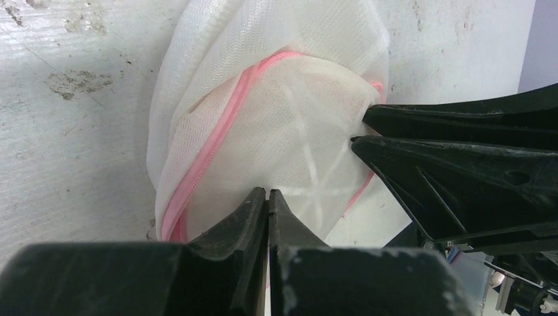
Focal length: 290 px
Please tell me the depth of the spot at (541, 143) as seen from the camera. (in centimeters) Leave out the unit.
15.0
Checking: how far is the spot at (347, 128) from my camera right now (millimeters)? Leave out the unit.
178
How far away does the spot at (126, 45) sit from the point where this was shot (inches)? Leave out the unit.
4.8
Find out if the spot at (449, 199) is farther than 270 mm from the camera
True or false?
false
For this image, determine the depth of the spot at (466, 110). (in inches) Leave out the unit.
6.4
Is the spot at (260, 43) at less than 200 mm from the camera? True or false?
true
